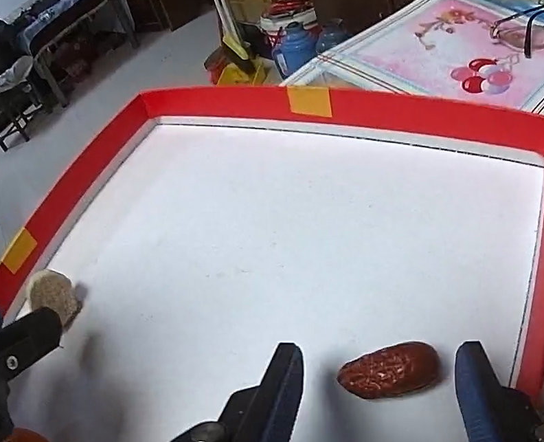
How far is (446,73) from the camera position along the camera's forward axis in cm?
24.4

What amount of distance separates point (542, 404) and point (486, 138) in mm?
116

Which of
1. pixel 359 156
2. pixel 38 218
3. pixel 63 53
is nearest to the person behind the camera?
pixel 359 156

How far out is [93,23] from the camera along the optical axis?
11.519ft

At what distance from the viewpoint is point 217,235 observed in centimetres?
19.6

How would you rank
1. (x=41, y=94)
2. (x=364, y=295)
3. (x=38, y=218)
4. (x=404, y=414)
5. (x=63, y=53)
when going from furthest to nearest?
(x=63, y=53) > (x=41, y=94) > (x=38, y=218) > (x=364, y=295) > (x=404, y=414)

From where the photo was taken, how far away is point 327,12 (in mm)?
1487

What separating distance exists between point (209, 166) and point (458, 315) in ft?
0.51

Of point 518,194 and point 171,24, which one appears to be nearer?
point 518,194

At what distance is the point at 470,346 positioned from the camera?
0.10m

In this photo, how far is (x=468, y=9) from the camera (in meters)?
0.29

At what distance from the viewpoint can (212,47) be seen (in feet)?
8.55

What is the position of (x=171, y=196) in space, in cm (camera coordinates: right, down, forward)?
(-5.6, -1.4, 22.8)

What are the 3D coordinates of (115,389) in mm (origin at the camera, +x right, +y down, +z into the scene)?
(-70, 68, 160)

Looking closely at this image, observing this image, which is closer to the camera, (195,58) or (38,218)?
(38,218)

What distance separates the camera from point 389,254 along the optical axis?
0.520 feet

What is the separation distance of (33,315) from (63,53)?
3.91 meters

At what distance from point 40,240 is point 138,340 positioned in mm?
109

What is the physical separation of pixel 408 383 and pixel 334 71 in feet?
0.70

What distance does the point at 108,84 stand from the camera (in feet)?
9.66

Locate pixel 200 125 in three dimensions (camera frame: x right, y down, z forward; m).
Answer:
(-0.047, -0.061, 0.266)

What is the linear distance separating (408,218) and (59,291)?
0.546ft

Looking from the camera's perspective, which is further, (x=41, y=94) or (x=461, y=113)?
(x=41, y=94)
